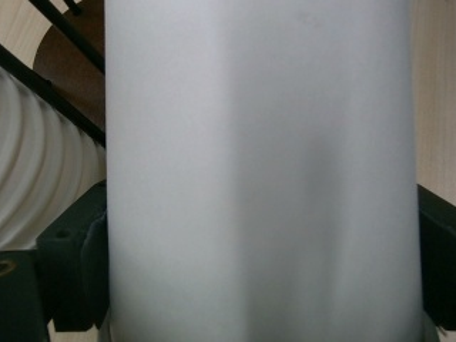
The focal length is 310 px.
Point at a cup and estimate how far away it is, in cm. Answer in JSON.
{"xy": [262, 171], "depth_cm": 5.3}
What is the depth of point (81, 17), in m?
0.228
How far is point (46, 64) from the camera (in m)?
0.219
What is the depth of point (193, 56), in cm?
5.2
